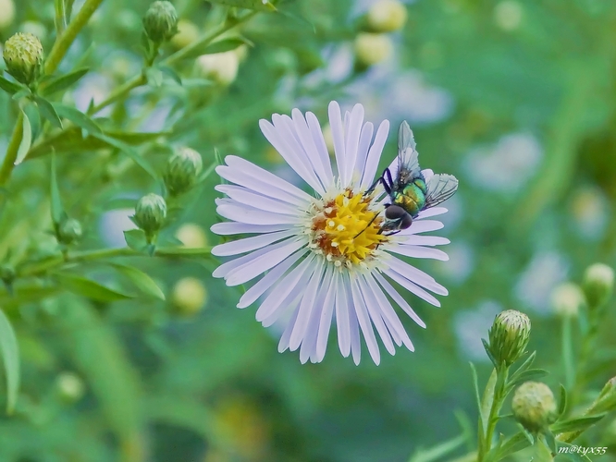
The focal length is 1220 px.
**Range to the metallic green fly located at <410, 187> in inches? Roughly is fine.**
The metallic green fly located at <410, 187> is at a depth of 6 inches.

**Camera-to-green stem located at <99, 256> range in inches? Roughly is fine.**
The green stem located at <99, 256> has a depth from the camera of 5 inches.

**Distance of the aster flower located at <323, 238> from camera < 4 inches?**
Nope

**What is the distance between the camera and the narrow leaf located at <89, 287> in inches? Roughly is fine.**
By my estimate, the narrow leaf located at <89, 287> is 5 inches from the camera.

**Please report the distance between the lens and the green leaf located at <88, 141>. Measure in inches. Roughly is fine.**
The green leaf located at <88, 141> lies at roughly 5 inches from the camera.

